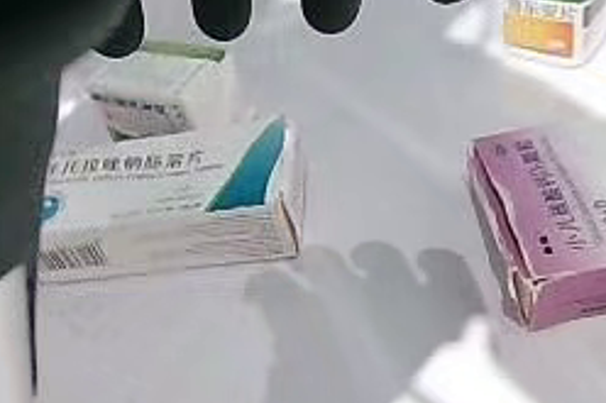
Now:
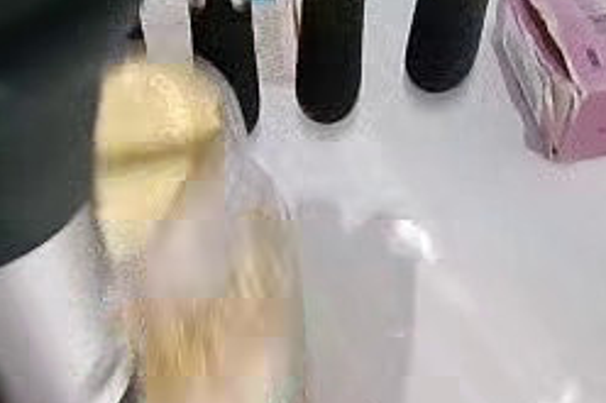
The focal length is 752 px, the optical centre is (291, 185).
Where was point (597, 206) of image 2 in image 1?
[564, 381]
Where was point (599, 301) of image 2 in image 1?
out of view
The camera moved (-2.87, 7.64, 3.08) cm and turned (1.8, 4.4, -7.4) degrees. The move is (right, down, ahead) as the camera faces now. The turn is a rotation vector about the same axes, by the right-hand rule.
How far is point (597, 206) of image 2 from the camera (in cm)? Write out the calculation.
Match in image 1: (564, 381)
Lens distortion: small
Corrected for the turn = (564, 381) rotated by (-1.8, -4.4, 7.4) degrees = (474, 431)
Disparity in y = 431 - 206 = 225 px
Pixels from centre = 431 - 185 = 246 px
Depth = (focal length * move down - pixels from centre * move ahead) / disparity = (752 * 7.64 - 246 * 3.08) / 225 = (5745.28 - 757.68) / 225 = 4987.6 / 225 = 22.2 cm
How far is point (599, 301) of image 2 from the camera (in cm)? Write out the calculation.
Match in image 1: out of view, so can't triangulate
Estimated depth ~ 19.9 cm
